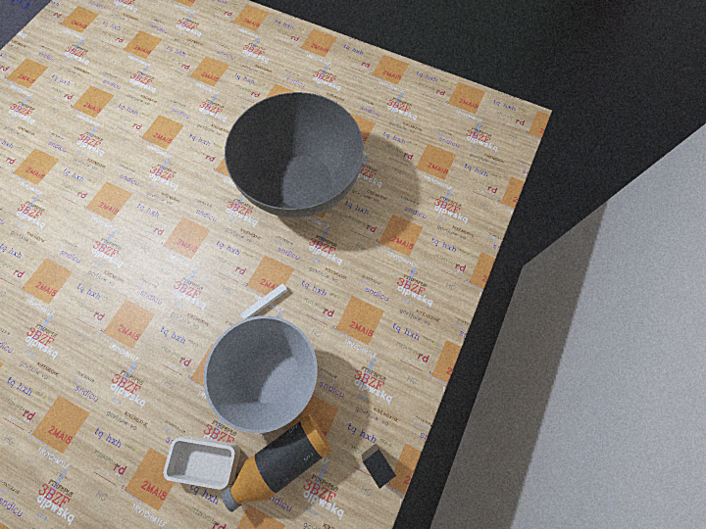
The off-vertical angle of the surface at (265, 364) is 90 degrees.
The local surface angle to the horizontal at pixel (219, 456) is 0 degrees.
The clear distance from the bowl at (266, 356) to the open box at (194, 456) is 4.9 centimeters.
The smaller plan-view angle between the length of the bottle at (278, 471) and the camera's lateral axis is 35 degrees.
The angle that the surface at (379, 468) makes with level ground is 0 degrees.
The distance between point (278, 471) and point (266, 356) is 17.6 centimeters.
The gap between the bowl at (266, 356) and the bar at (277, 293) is 4.6 centimeters.
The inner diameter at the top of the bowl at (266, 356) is 15.3 centimeters.
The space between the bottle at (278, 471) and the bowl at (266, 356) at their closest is 2.1 centimeters.
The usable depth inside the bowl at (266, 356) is 8.3 centimeters.
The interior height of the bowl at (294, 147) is 10.6 centimeters.
